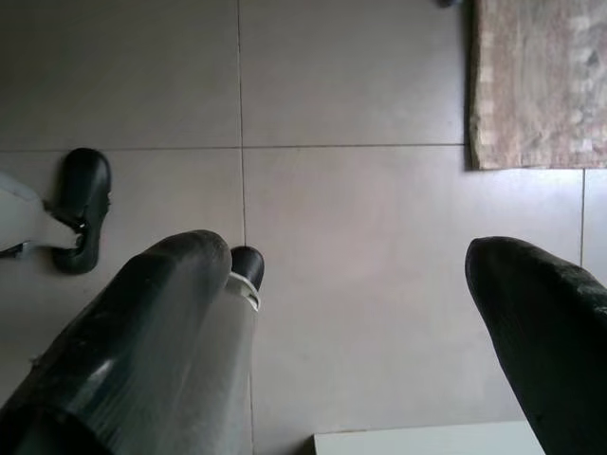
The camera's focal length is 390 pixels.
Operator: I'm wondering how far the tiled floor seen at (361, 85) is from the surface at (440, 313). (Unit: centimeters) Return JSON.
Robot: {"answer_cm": 40}
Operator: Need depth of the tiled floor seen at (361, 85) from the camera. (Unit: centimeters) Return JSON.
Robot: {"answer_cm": 62}
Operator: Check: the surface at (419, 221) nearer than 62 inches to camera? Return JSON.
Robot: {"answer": true}
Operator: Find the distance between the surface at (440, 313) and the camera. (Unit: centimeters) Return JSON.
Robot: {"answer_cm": 65}
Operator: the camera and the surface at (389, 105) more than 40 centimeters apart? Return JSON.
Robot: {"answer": true}
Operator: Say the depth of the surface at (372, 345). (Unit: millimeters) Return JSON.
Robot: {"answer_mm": 652}
